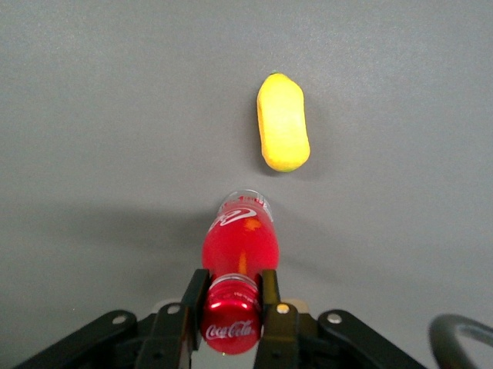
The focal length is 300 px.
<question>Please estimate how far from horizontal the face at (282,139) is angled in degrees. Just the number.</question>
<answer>8</answer>
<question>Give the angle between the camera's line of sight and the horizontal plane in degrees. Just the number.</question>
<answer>81</answer>
